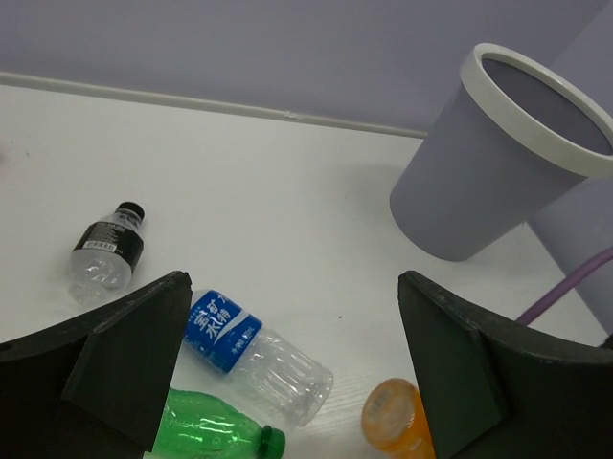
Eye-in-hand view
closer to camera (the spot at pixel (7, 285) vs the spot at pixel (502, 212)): spot at pixel (7, 285)
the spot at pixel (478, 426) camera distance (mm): 80
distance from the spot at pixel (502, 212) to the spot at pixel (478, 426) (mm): 516
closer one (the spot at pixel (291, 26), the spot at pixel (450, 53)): spot at pixel (291, 26)
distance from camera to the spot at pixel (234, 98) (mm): 695
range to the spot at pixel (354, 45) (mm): 673
